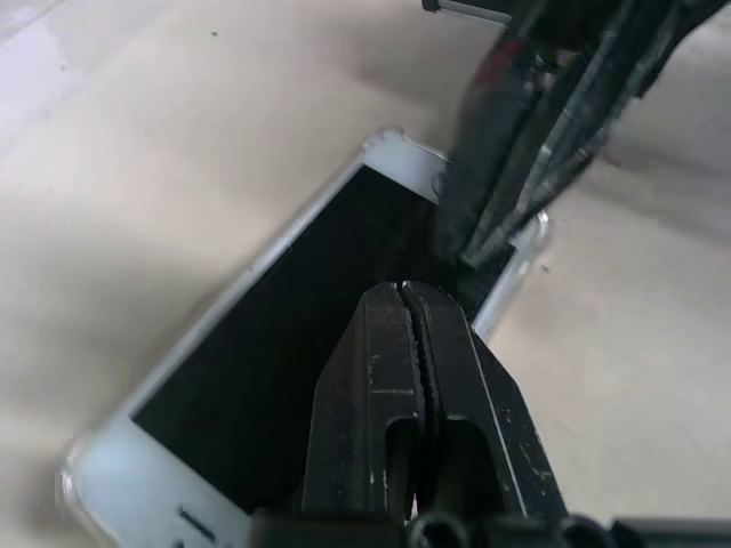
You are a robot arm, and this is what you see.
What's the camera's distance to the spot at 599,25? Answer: approx. 3.7 in
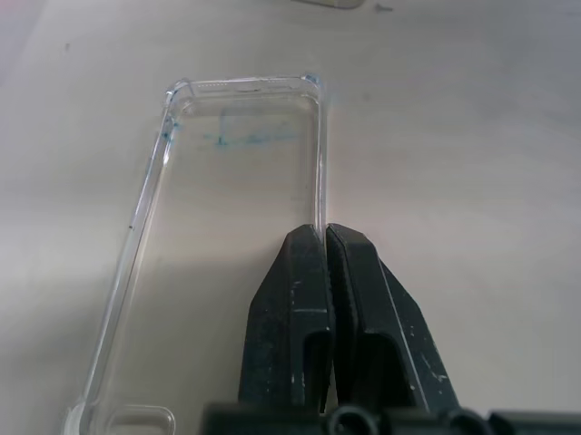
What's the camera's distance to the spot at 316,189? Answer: approx. 4.3 in
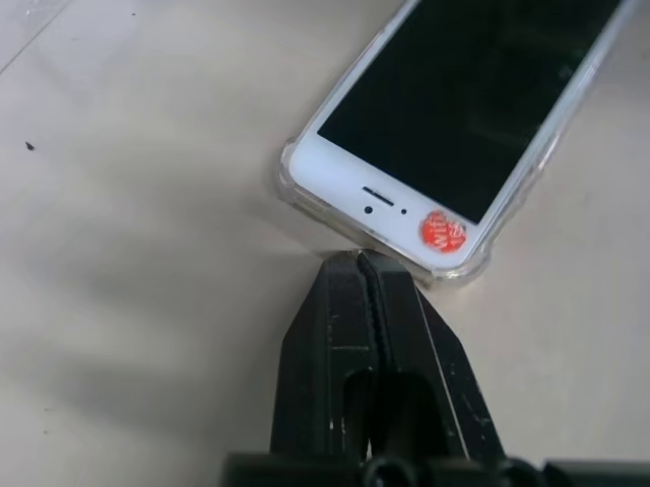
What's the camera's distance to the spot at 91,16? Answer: approx. 5.4 in
